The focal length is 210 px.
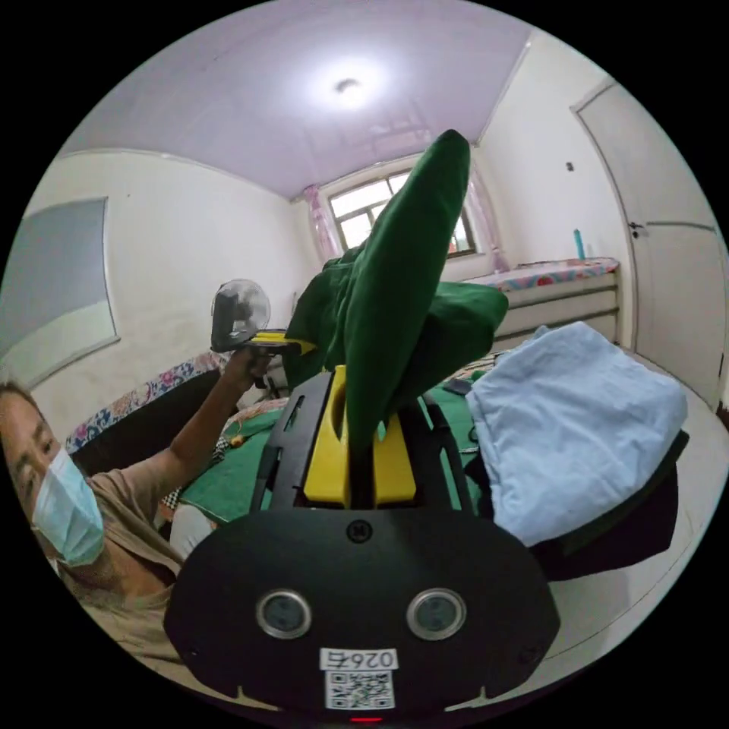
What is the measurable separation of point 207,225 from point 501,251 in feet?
14.294

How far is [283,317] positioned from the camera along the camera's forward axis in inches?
111.04

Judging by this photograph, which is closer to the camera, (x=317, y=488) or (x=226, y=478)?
(x=317, y=488)

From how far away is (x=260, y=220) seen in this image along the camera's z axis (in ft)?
8.114

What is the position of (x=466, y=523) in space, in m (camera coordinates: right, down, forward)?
(0.027, 0.041, 0.043)

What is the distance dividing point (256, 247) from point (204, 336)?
1519 mm

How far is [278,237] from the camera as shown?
282.3 cm

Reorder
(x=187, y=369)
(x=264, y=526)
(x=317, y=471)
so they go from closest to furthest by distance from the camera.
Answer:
(x=264, y=526), (x=317, y=471), (x=187, y=369)

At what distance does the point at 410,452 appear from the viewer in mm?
71

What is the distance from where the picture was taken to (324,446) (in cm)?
7.4

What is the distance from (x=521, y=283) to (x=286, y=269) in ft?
10.158

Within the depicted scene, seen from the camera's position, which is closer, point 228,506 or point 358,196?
point 228,506

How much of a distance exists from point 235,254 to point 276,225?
1.196 m

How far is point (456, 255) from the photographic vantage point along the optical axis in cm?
328.8

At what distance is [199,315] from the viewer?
1615 millimetres

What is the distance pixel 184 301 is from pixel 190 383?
0.793 m

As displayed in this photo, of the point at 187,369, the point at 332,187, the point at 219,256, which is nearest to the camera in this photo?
the point at 187,369

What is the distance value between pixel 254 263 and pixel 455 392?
2.742m

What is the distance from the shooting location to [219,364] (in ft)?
5.390

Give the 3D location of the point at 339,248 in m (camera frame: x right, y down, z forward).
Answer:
(-0.458, -2.147, 3.473)

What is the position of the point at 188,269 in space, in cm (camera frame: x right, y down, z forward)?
(-169.6, -95.0, 149.7)

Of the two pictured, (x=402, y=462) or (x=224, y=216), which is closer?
(x=402, y=462)

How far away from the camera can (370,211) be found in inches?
129.17
